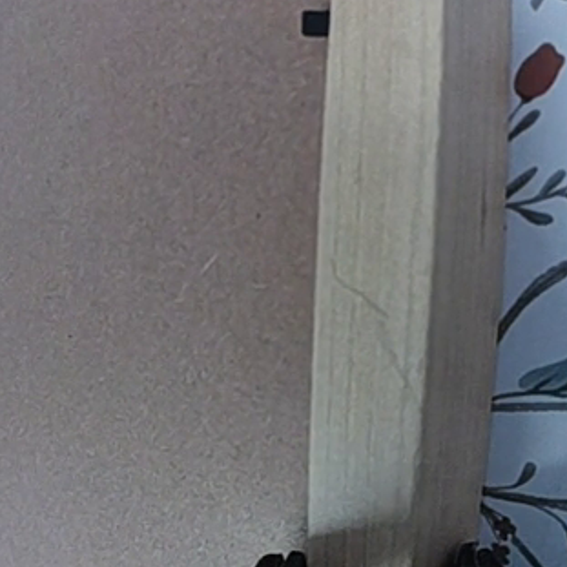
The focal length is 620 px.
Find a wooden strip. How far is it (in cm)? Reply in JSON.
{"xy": [420, 46], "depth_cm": 8.0}
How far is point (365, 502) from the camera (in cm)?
8.4
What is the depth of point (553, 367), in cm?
9.3
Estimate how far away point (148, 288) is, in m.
0.135
